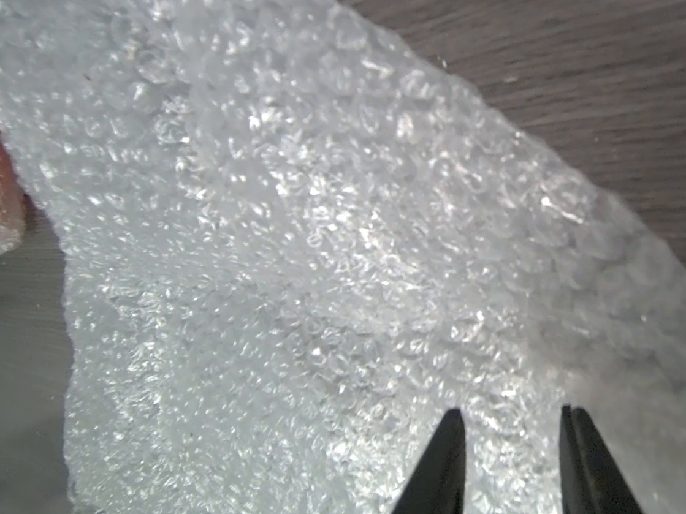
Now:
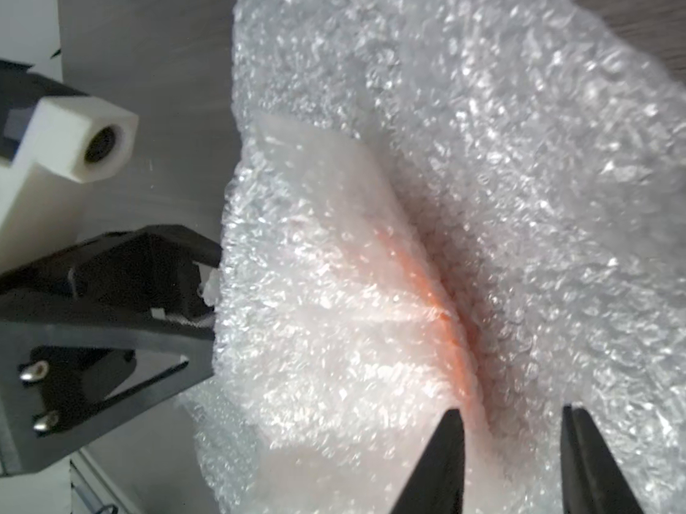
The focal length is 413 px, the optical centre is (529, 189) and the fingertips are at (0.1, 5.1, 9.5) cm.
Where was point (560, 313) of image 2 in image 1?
[433, 380]
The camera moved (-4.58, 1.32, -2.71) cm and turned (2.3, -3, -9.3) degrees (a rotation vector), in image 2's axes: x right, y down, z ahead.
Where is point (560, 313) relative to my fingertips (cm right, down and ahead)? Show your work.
Same point in image 1: (433, 380)
Lens distortion: small
Corrected for the turn = (433, 380) rotated by (-2.3, 3, 9.3) degrees = (423, 381)
Disparity in x = 423 − 560 = -137 px
Pixels from centre = 423 − 529 = -106 px
Depth = (focal length × move right − pixels from centre × move ahead) / disparity = (413 × (-4.58) − (-106) × (-2.71)) / (-137) = (-1891.54 − 287.26) / (-137) = -2178.8 / (-137) = 15.9 cm
Right of the camera ≈ 1.2 cm
Down from the camera ≈ 4.4 cm
Offset = (right, down, depth) − fingertips = (1.2, 4.4, 15.9) − (0.1, 5.1, 9.5) = (1.1, -0.7, 6.4) cm
Between the fingers? no
